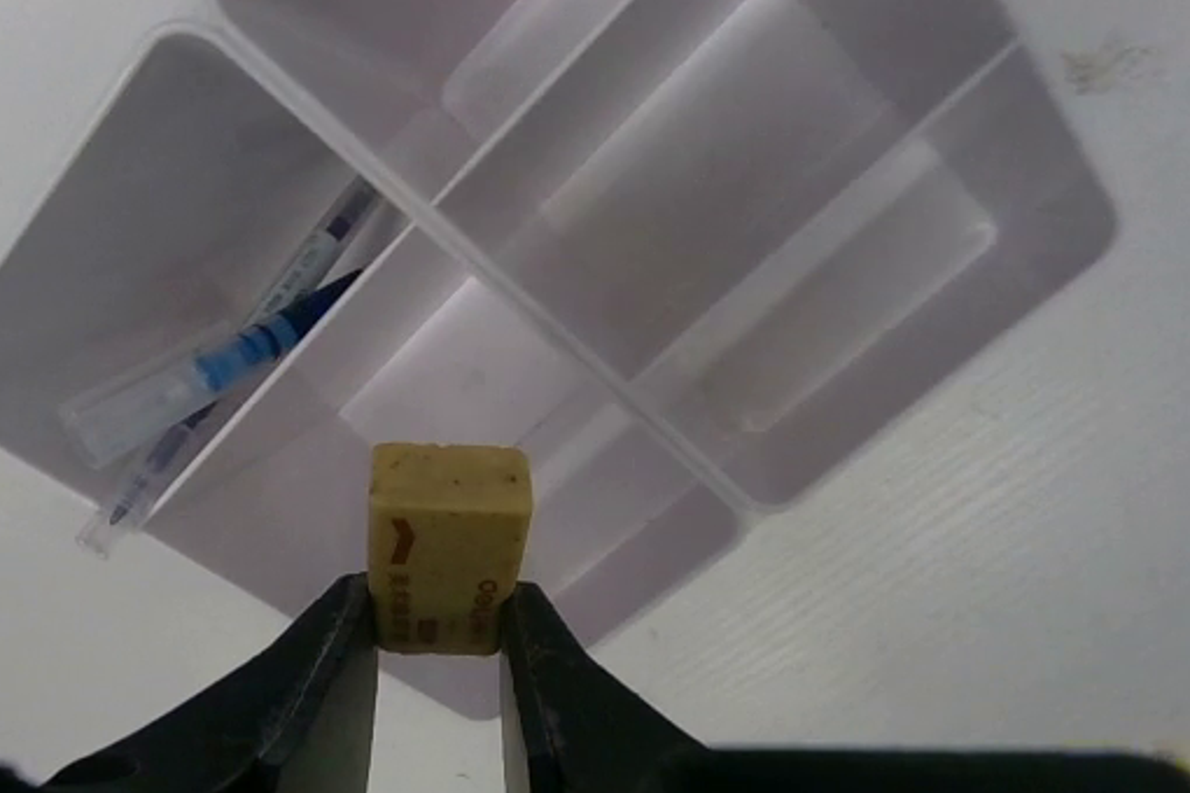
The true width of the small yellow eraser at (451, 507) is 2.1 cm.
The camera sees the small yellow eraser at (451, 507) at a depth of 12.0 cm.
